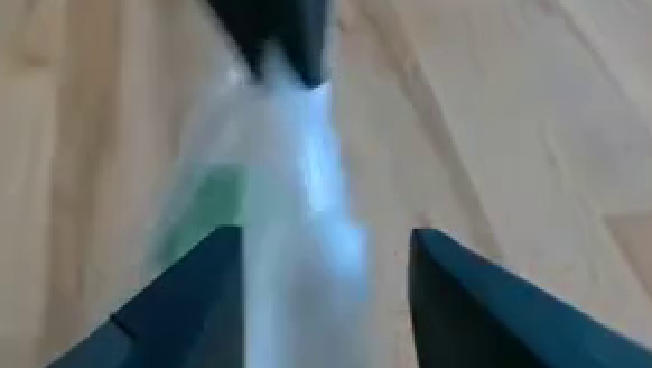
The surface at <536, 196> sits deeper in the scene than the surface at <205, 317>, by twenty-three centimetres.
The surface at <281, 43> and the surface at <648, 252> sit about twenty-one centimetres from each other.
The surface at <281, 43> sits thirteen centimetres from the camera.
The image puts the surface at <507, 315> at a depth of eight centimetres.
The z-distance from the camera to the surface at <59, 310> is twenty-seven centimetres.
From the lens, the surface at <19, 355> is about twenty-six centimetres away.
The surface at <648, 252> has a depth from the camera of twenty-nine centimetres.
